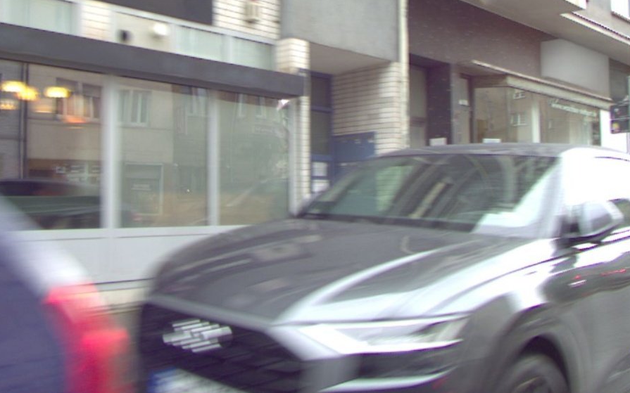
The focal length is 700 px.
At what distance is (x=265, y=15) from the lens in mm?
9187

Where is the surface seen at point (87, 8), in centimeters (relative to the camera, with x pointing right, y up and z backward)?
(-241, 192, -708)

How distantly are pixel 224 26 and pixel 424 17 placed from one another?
4650mm

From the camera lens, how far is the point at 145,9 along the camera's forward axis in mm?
7687

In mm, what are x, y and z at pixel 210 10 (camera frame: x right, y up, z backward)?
(-1278, 2164, -8295)

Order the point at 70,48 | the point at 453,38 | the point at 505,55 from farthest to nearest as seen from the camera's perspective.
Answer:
the point at 505,55
the point at 453,38
the point at 70,48

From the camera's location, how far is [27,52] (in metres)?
6.25

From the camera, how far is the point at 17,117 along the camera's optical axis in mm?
8327

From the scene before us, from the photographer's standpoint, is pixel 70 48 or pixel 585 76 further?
pixel 585 76

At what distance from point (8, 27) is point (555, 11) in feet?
38.0

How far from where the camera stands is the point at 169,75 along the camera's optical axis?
765 cm

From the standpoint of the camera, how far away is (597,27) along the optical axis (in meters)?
16.1

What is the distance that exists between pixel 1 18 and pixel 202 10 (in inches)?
101

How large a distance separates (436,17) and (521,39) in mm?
3249

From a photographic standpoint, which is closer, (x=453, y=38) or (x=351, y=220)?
(x=351, y=220)

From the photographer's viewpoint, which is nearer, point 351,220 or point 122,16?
point 351,220

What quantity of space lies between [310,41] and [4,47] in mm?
4732

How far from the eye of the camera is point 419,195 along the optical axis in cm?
546

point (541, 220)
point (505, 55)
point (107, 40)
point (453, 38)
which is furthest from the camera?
point (505, 55)

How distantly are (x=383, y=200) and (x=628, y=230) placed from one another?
1775 mm

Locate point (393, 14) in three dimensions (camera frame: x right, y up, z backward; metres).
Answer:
(1.16, 2.71, -11.01)

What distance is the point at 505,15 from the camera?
1447 cm

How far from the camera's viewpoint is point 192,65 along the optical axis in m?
7.57
